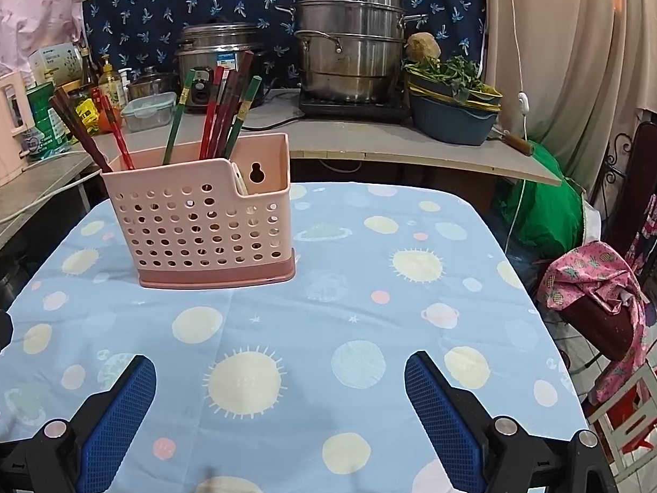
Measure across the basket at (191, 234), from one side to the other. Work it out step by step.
Physical span ≈ 15.9 cm
Edges: (192, 142), (209, 288)
Apparent span = √((209 - 192)² + (288 - 142)²) = 147 px
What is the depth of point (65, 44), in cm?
81.6
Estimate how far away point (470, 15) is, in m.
0.700
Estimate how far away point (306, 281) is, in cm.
35.9
